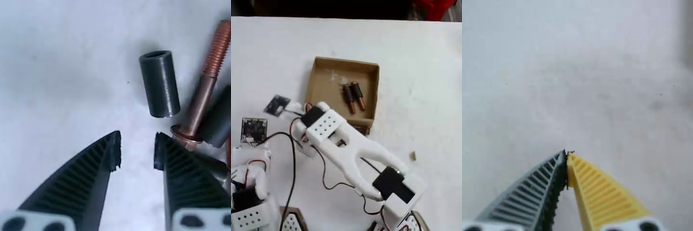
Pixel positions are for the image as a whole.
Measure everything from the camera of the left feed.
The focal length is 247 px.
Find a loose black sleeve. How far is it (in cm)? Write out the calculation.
Position in the image: (159, 84)
Endpoints: (154, 52), (165, 117)
Span in pixels = √((165 - 154)² + (117 - 52)²) = 66 px
Real span ≈ 3.7 cm
Distance = focal length · real span / span in pixels = 247 · 3.7 / 66 = 13.8 cm
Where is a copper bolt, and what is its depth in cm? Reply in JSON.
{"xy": [203, 87], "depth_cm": 14.4}
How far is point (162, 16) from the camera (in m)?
0.133
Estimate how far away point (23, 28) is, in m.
0.133
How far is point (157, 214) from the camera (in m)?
0.179
